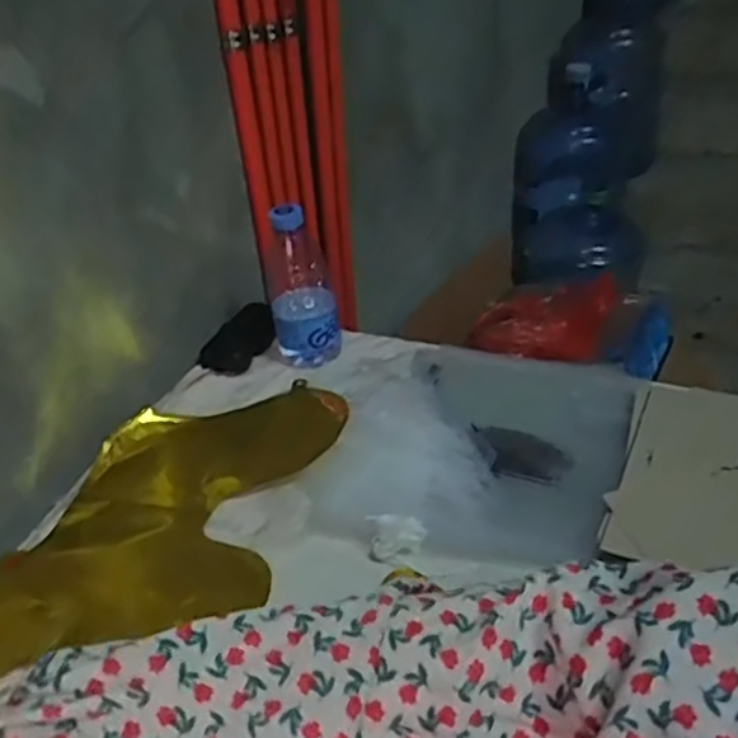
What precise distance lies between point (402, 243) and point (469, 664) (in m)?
1.312

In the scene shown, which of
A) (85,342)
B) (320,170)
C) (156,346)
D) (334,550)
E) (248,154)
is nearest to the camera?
(334,550)

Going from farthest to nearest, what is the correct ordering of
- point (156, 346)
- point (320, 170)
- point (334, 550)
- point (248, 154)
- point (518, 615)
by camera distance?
point (320, 170) > point (248, 154) > point (156, 346) > point (334, 550) > point (518, 615)

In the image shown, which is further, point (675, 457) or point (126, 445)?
point (126, 445)

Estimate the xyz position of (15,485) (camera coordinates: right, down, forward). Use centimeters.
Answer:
(-27.2, 9.0, 60.7)

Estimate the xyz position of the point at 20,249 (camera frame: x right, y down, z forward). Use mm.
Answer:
(-260, -89, 585)

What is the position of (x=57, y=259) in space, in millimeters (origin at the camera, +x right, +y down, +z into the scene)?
(-245, -86, 617)

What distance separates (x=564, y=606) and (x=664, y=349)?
1181 millimetres

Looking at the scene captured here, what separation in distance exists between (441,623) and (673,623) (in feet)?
0.268

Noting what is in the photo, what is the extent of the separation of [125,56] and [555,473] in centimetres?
49.1

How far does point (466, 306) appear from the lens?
1.634 metres

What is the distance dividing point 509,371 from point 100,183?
1.318 ft

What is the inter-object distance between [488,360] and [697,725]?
52.4 cm

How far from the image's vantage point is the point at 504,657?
11.15 inches

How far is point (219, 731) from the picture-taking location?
0.276 metres

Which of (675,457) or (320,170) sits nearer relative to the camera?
(675,457)

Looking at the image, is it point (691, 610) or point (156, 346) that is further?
point (156, 346)

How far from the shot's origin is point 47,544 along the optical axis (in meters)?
0.613

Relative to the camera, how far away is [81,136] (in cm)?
62.2

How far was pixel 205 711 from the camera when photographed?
282mm

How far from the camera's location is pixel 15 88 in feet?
1.837

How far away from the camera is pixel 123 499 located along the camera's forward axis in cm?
66.3

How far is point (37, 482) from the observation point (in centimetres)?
62.9
